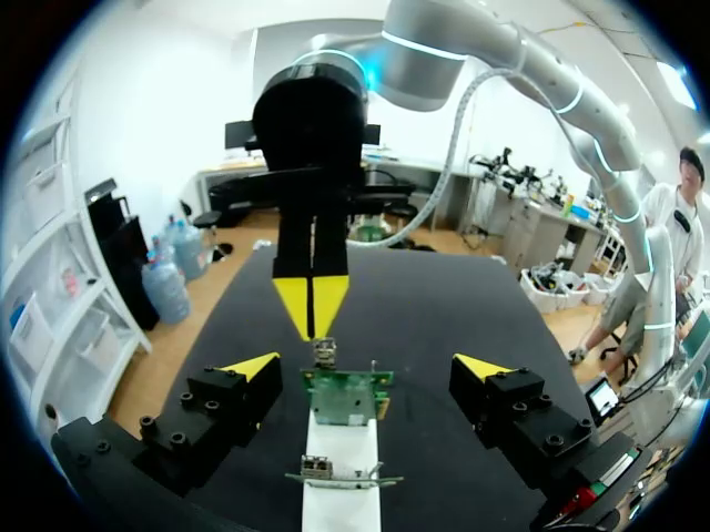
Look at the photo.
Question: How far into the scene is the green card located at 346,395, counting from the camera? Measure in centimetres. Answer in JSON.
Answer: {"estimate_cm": 16.9}

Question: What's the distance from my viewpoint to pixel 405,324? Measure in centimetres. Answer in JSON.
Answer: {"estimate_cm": 39.0}

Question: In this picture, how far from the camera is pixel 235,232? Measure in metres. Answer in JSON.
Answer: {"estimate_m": 2.290}

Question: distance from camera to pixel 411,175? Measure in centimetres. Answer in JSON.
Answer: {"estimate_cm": 232.1}

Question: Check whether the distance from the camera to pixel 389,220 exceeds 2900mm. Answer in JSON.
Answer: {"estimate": false}

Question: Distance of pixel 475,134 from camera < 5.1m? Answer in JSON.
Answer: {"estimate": true}

